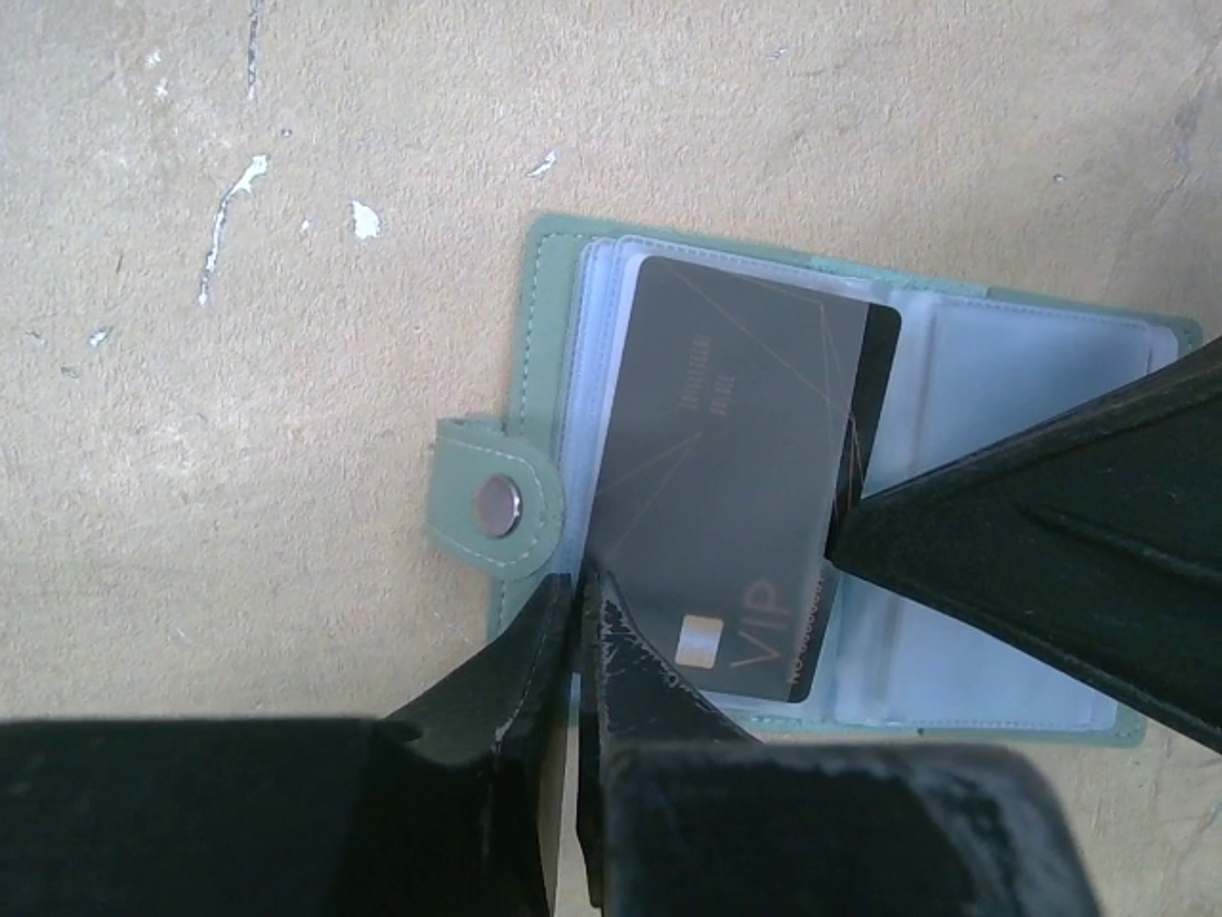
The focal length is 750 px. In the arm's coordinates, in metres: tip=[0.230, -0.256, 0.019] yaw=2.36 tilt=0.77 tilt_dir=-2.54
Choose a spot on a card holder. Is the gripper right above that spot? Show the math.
Card holder: at (867, 673)
Spot straight below the gripper: (573, 579)
Error right in the image ~ 0.066 m
Error up in the image ~ -0.023 m
Image right, in the arm's axes = (cos(yaw), sin(yaw)) = (cos(2.36), sin(2.36)) = (-0.710, 0.704)
Image up, in the arm's axes = (-sin(yaw), cos(yaw)) = (-0.704, -0.710)
Move = error right * image right + error up * image up = 0.066 * (-0.710, 0.704) + (-0.023) * (-0.704, -0.710) = (-0.031, 0.063) m
Target = tip + move = (0.230, -0.256) + (-0.031, 0.063) = (0.199, -0.193) m
Length of the move = sqrt((-0.031)**2 + 0.063**2) = 0.070 m
Lined up (within 0.02 m)? 0.070 >= 0.02, so no
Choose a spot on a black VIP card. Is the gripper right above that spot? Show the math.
Black VIP card: at (753, 381)
Spot straight below the gripper: (573, 579)
Error right in the image ~ 0.035 m
Error up in the image ~ 0.042 m
Image right, in the arm's axes = (cos(yaw), sin(yaw)) = (cos(2.36), sin(2.36)) = (-0.710, 0.704)
Image up, in the arm's axes = (-sin(yaw), cos(yaw)) = (-0.704, -0.710)
Move = error right * image right + error up * image up = 0.035 * (-0.710, 0.704) + 0.042 * (-0.704, -0.710) = (-0.054, -0.005) m
Target = tip + move = (0.230, -0.256) + (-0.054, -0.005) = (0.176, -0.261) m
Length of the move = sqrt((-0.054)**2 + (-0.005)**2) = 0.054 m
Lined up (within 0.02 m)? 0.054 >= 0.02, so no
